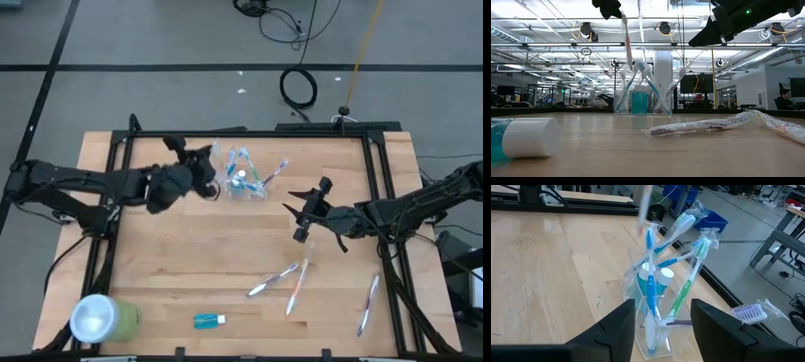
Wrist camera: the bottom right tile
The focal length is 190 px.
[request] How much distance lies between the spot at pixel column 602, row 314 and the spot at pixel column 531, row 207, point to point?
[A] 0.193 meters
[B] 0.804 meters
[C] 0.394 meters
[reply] [C] 0.394 meters
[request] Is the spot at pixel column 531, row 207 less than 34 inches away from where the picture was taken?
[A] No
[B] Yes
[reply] [B] Yes
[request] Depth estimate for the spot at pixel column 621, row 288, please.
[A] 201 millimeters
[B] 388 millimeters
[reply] [B] 388 millimeters
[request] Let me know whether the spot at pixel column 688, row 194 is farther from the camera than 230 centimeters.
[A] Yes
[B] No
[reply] [A] Yes
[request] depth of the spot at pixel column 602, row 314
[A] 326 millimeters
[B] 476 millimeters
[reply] [A] 326 millimeters
